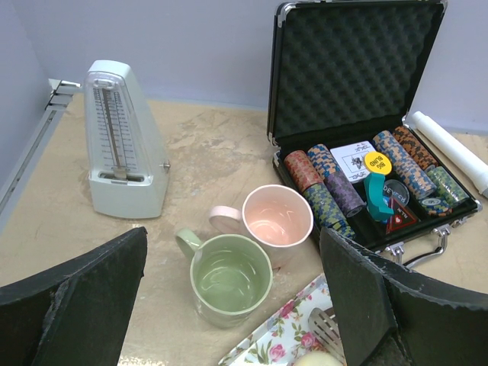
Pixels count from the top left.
1. Set the gripper width for the white metronome near (130, 163): how wide is it?
1. 6 centimeters 2. 9 centimeters 3. 4 centimeters
2
2. I need to know which of the white metronome near (130, 163) and the pink cup is farther from the camera.
1. the pink cup 2. the white metronome
1
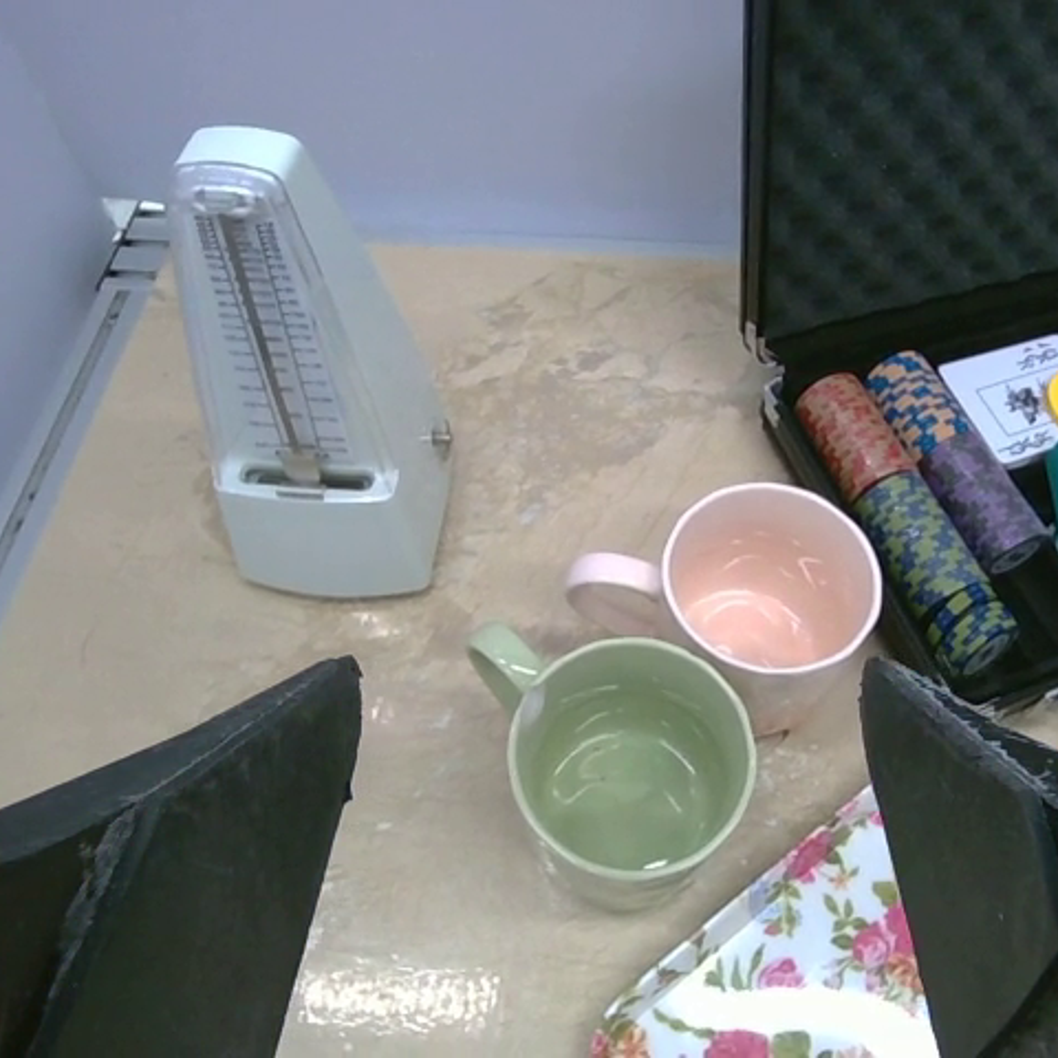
3. I need to know which of the white metronome and the pink cup is farther from the camera.
1. the white metronome 2. the pink cup
2
